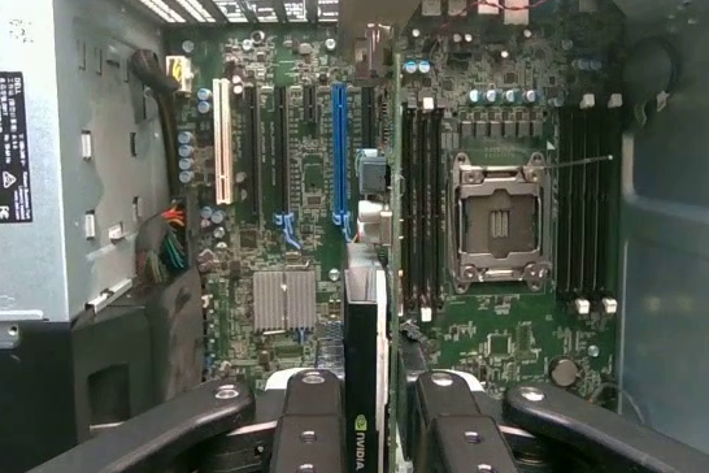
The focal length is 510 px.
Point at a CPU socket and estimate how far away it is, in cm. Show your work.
Location: (496, 209)
Edges: (496, 167), (499, 281)
Size in the image = √((499 − 496)² + (281 − 167)²) = 114 px
Physical size ≈ 8.3 cm
Depth = focal length × physical size ÷ size in the image = 510 × 8.3 ÷ 114 = 37.1 cm
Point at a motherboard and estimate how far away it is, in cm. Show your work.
Location: (456, 148)
Edges: (188, 192), (617, 192)
Size in the image = 617 − 188 = 429 px
Physical size ≈ 31.1 cm
Depth = focal length × physical size ÷ size in the image = 510 × 31.1 ÷ 429 = 37.0 cm
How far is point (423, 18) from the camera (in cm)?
35.8
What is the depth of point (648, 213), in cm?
34.6
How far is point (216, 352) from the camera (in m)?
0.373
